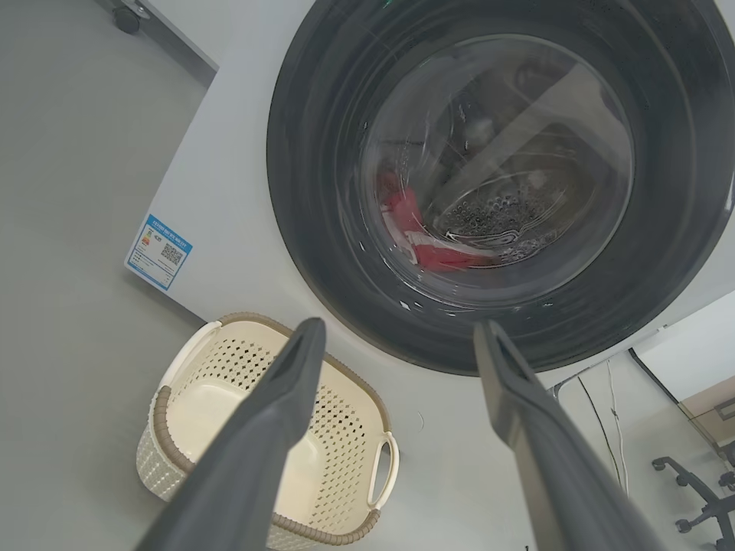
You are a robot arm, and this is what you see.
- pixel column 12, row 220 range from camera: 50 cm.
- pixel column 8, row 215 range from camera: 50 cm.
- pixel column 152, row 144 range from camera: 75 cm.
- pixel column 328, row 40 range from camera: 30 cm.
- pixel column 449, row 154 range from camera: 41 cm.
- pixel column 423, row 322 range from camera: 42 cm.
